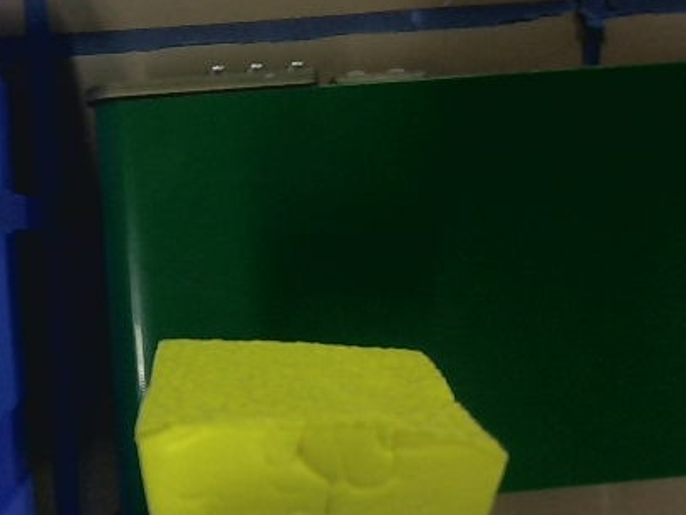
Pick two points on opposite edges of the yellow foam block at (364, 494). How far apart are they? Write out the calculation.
Actual span: about 6.0 cm
Opposite edges: (146, 494), (493, 494)
Span in pixels = 493 - 146 = 347 px
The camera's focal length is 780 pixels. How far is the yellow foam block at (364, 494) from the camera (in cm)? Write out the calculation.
Depth = focal length * actual span / span in pixels = 780 * 6.0 / 347 = 13.5 cm
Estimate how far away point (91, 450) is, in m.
0.339
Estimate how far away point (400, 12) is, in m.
0.335
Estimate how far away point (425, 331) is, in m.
0.271
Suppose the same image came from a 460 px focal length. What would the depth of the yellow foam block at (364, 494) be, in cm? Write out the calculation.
Depth = focal length * actual span / span in pixels = 460 * 6.0 / 347 = 8.0 cm
